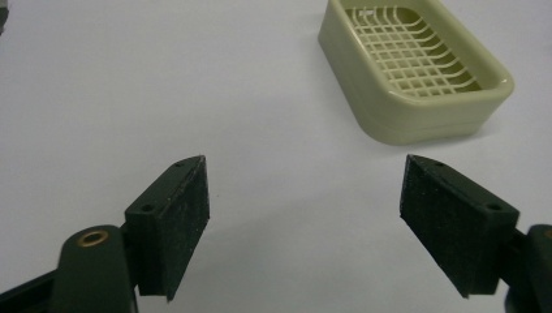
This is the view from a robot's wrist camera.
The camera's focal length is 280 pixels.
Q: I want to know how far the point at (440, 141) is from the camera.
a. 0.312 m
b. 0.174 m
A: b. 0.174 m
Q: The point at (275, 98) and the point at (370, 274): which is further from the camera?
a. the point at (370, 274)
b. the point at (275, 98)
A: b. the point at (275, 98)
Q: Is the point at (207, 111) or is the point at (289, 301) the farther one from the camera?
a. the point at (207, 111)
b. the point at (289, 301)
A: a. the point at (207, 111)
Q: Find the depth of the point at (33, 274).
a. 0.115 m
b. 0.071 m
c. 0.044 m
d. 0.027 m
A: a. 0.115 m
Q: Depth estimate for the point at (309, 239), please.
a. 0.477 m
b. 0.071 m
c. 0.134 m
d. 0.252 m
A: c. 0.134 m
